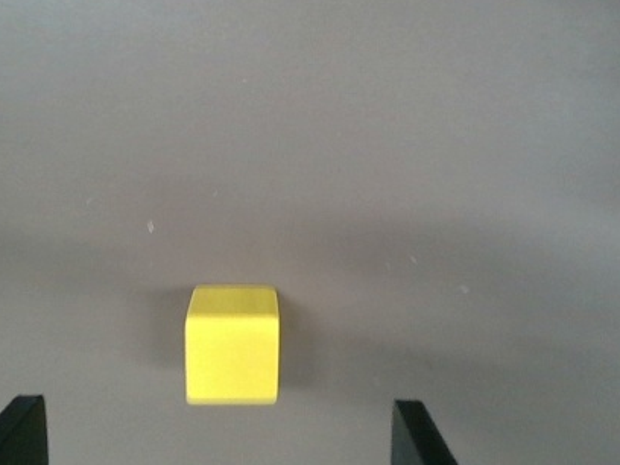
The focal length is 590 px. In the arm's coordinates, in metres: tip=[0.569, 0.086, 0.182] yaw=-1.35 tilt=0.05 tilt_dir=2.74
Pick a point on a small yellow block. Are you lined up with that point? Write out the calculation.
Small yellow block: pixel (231, 319)
Spot straight below the gripper: (252, 249)
Offset right in the picture ≈ -0.010 m
Offset up in the picture ≈ -0.026 m
Picture right, in the arm's axes = (cos(yaw), sin(yaw)) = (cos(-1.35), sin(-1.35)) = (0.219, -0.976)
Picture up, in the arm's axes = (-sin(yaw), cos(yaw)) = (0.976, 0.219)
Move = offset right × picture right + offset up × picture up = -0.010 × (0.219, -0.976) + (-0.026) × (0.976, 0.219) = (-0.028, 0.004) m
New position = tip + move = (0.569, 0.086) + (-0.028, 0.004) = (0.541, 0.090) m
Length of the move = √((-0.028)² + 0.004²) = 0.028 m
Lined up (within 0.02 m)? 0.028 ≥ 0.02, so no
